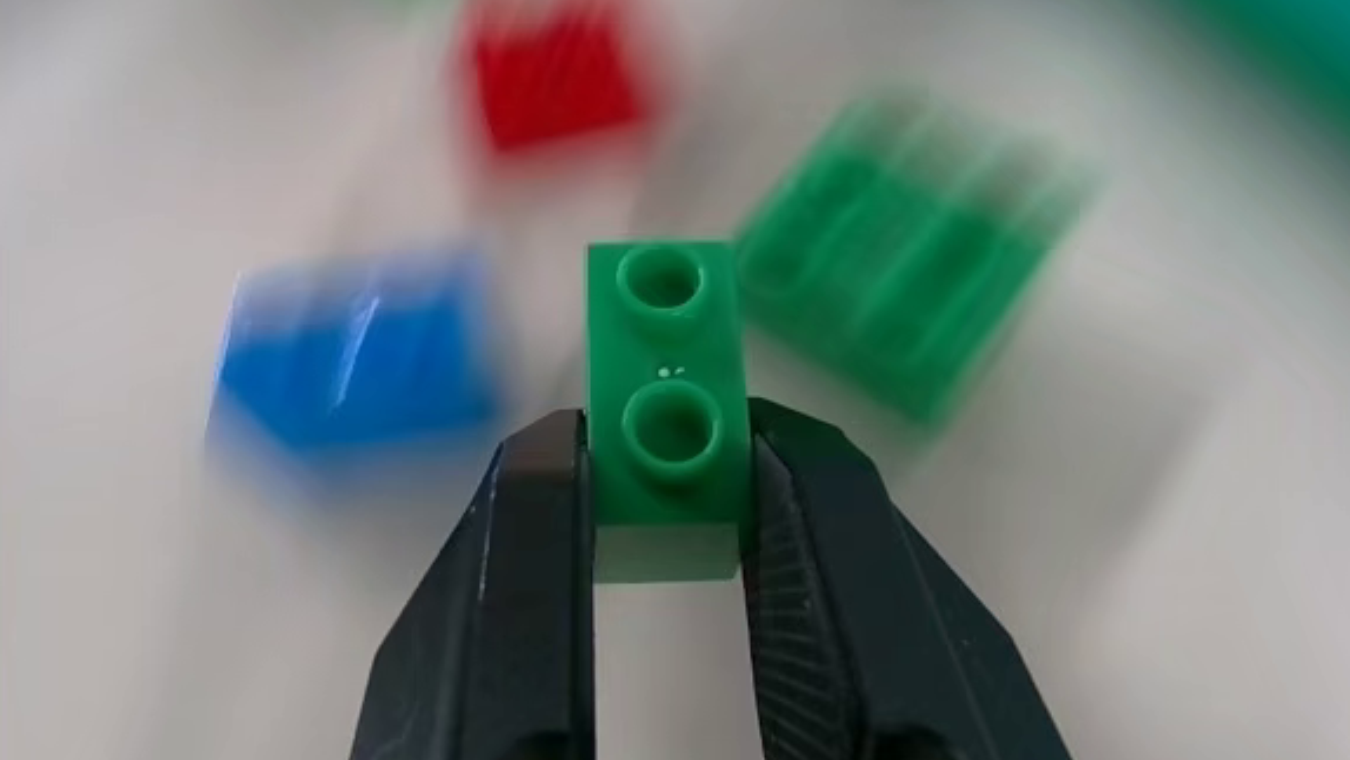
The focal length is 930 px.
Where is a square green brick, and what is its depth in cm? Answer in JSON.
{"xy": [892, 257], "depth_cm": 13.0}
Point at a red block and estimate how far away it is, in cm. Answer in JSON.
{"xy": [558, 57], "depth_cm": 16.5}
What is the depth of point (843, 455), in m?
0.08
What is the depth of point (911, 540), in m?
0.07
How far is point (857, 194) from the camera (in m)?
0.14
